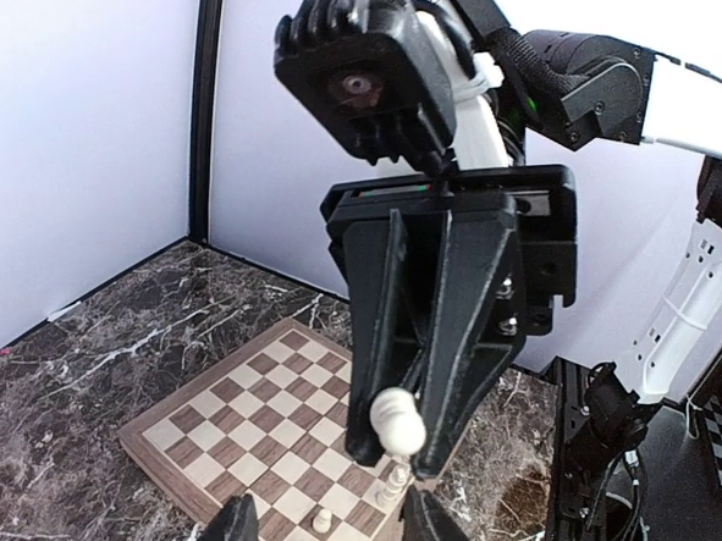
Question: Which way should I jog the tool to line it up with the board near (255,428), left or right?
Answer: left

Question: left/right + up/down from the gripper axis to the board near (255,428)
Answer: left: 7.2cm; down: 21.8cm

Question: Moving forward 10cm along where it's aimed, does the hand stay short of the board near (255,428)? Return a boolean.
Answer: true

